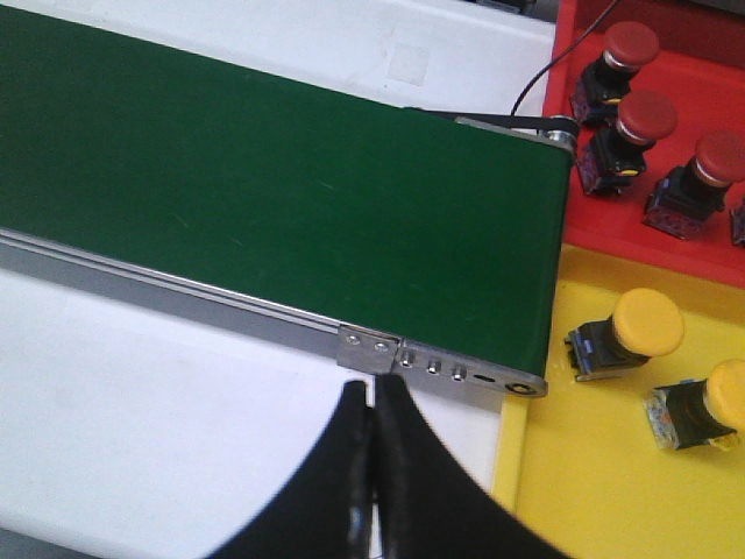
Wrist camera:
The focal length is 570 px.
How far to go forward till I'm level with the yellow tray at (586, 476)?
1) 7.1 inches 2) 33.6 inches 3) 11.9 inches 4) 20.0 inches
1)

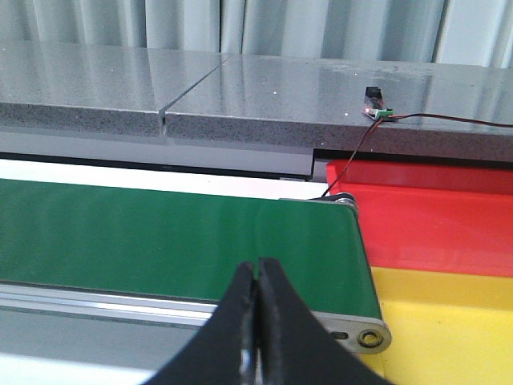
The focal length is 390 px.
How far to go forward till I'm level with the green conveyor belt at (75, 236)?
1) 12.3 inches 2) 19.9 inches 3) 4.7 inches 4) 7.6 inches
4)

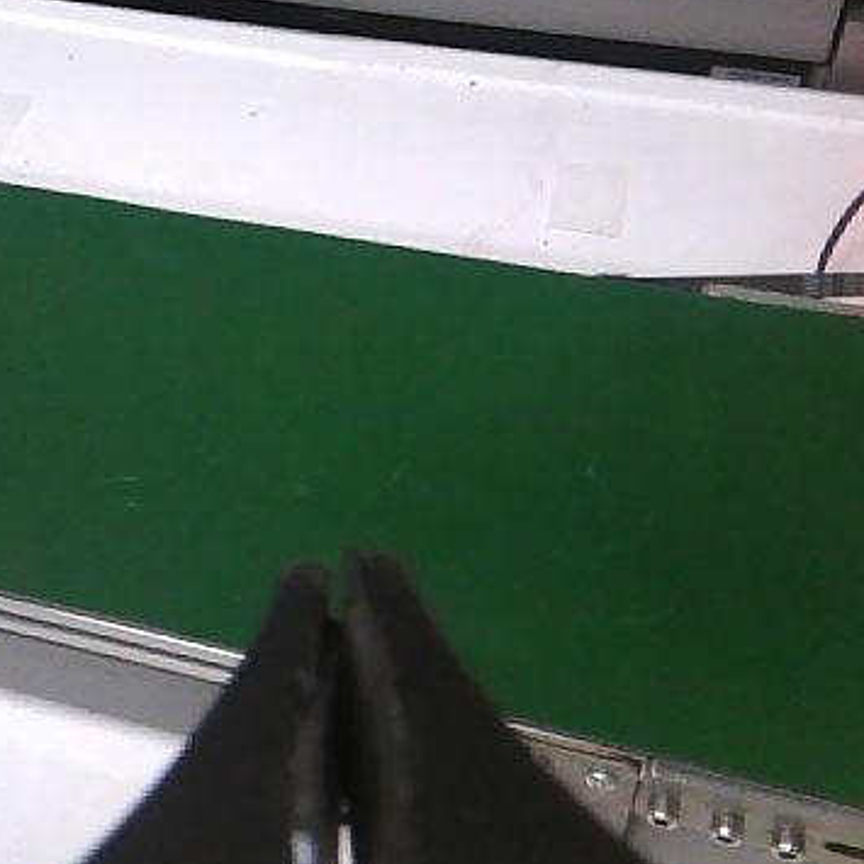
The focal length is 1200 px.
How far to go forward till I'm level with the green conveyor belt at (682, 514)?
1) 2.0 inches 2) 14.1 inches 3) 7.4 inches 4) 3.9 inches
3)

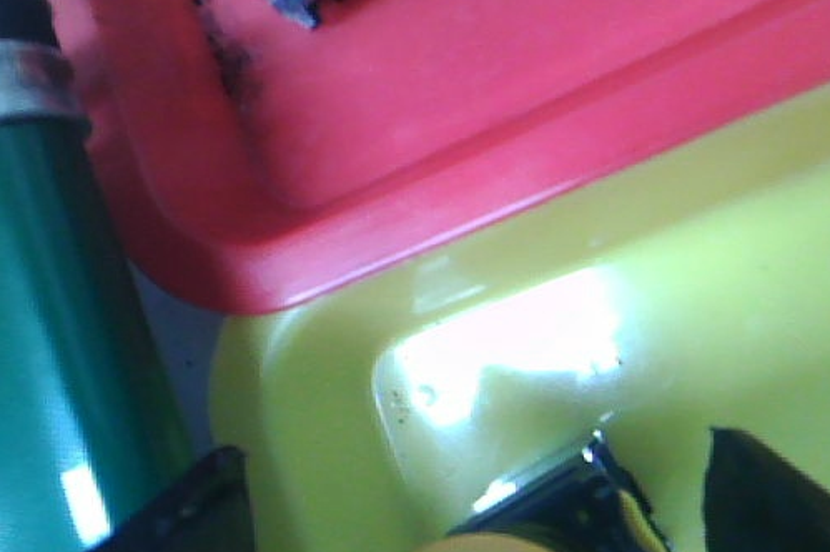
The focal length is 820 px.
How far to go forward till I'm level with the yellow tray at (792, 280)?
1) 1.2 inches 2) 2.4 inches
2)

